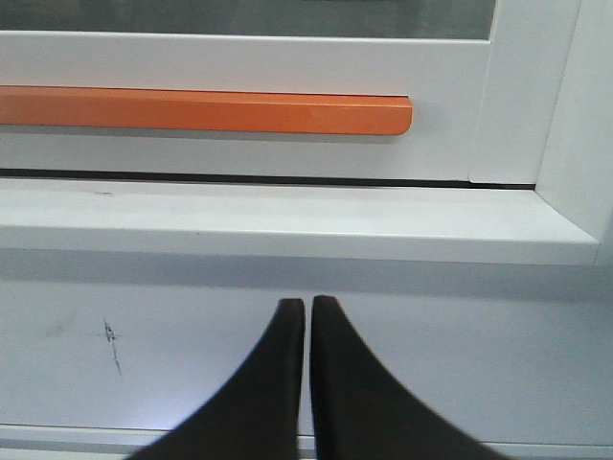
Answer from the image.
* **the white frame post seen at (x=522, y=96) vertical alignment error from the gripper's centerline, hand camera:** up: 3cm
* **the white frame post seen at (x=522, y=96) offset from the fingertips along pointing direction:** 24cm
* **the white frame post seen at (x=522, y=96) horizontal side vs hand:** right
